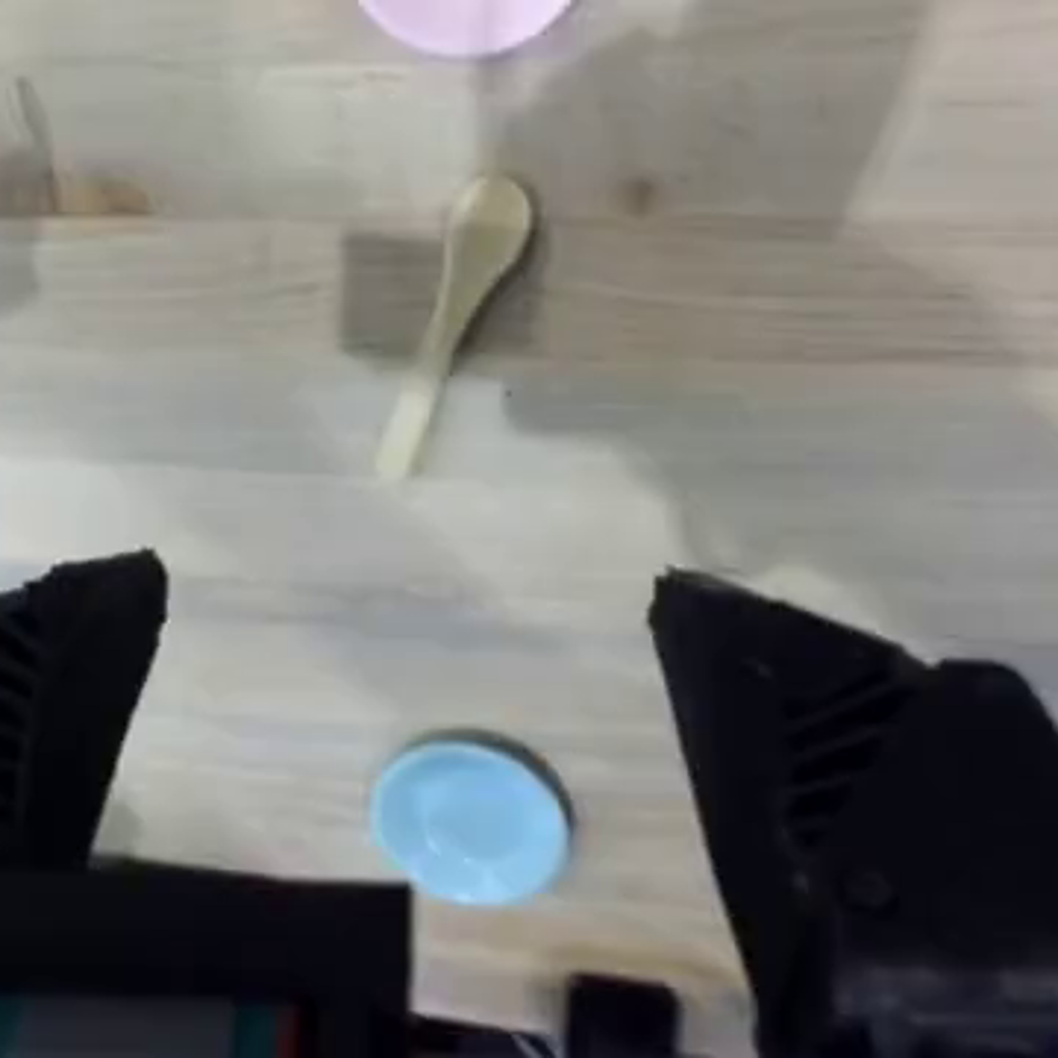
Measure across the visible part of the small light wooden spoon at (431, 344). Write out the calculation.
True size ≈ 10.4 cm
Edge pixels: (376, 454), (513, 181)
Size in pixels = √((513 - 376)² + (454 - 181)²) = 305 px
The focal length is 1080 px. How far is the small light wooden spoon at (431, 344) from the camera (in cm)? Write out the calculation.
Distance from the camera = focal length × true size / size in pixels = 1080 × 10.4 / 305 = 36.8 cm
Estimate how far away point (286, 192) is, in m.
0.347
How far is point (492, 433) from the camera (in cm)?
36.9
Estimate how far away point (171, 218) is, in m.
0.359
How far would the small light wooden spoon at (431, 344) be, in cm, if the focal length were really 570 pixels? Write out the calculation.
Distance from the camera = focal length × true size / size in pixels = 570 × 10.4 / 305 = 19.4 cm
